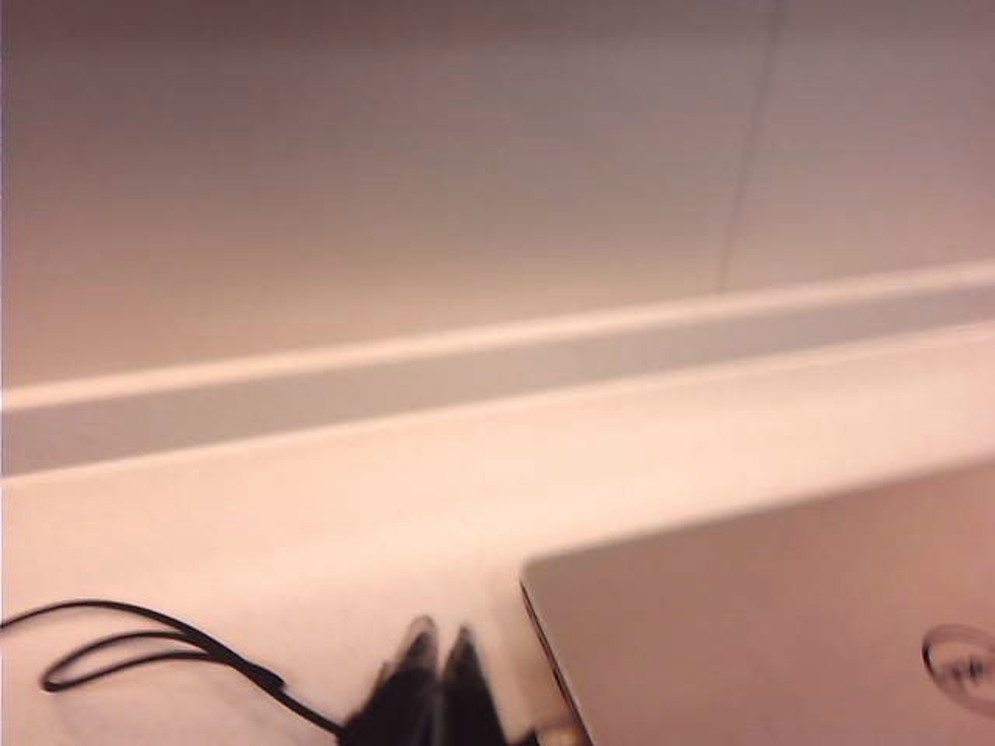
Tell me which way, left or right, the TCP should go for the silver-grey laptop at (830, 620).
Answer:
right
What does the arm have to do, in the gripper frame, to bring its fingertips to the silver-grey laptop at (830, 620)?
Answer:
right by 14.8 cm; down by 16.5 cm; forward by 15.6 cm
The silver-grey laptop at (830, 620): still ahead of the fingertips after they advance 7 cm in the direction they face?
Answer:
yes
